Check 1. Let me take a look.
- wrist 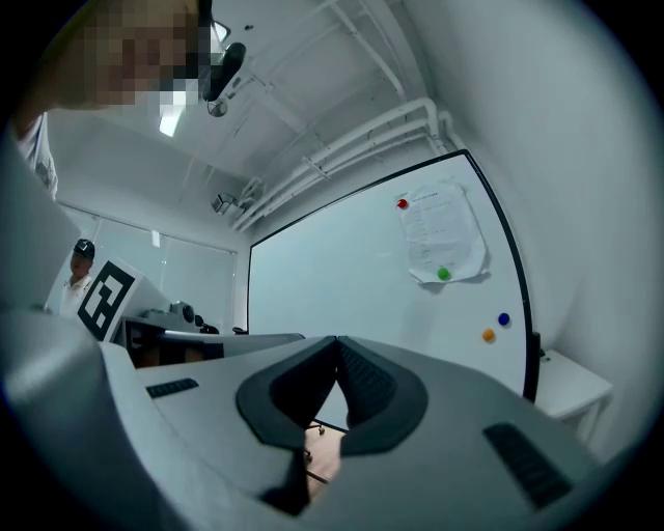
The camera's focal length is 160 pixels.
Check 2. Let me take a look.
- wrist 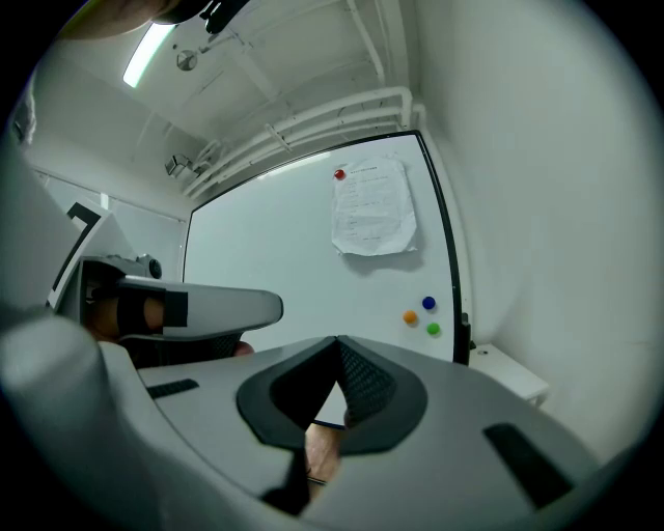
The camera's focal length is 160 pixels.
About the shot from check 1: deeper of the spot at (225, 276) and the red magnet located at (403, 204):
the spot at (225, 276)
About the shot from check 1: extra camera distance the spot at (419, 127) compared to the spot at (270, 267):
295 mm
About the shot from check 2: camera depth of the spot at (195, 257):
632 mm
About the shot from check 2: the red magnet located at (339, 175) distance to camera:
426 mm
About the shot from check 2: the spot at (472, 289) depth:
889 mm
